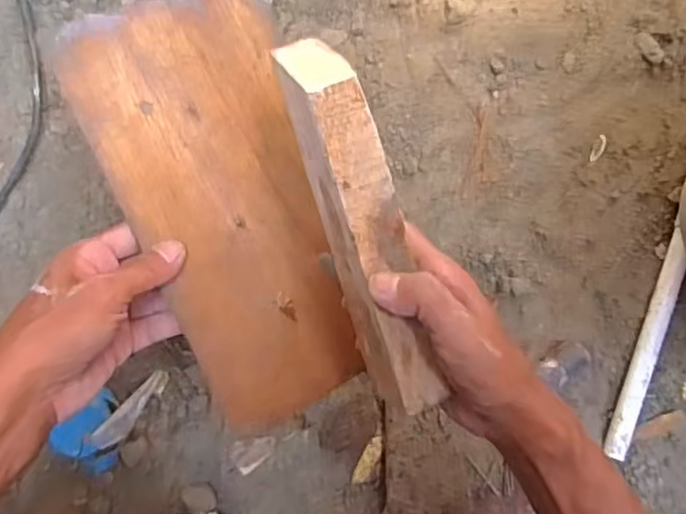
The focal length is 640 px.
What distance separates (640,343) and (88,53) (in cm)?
52.9

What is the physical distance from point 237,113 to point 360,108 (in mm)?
127

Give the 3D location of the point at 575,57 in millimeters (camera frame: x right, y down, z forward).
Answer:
(233, -200, 619)

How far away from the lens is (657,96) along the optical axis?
2.027 ft

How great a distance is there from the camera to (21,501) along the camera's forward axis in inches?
22.86

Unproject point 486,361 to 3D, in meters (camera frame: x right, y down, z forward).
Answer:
(0.080, 0.057, 0.351)

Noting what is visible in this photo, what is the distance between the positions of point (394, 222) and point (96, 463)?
39.2 centimetres

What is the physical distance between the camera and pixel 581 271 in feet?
2.013

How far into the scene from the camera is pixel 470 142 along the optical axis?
2.018 ft

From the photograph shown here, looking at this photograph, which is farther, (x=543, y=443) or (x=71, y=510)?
(x=71, y=510)

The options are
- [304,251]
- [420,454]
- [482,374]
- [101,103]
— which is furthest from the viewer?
[420,454]

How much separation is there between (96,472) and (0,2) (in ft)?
1.410

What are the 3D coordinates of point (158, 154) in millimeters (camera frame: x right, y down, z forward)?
(-123, -70, 429)

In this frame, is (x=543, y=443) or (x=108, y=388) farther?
(x=108, y=388)

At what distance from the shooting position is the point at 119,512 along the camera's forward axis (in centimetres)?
58.4

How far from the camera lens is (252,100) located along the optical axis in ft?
1.467

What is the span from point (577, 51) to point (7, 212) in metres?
0.564

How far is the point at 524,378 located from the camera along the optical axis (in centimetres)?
36.7

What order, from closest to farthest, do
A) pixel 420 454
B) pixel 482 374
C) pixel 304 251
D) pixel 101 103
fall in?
pixel 482 374
pixel 101 103
pixel 304 251
pixel 420 454

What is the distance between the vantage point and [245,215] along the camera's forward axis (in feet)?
1.477

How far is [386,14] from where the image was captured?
61.7 centimetres

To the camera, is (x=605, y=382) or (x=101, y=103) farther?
(x=605, y=382)

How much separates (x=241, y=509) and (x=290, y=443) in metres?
0.073
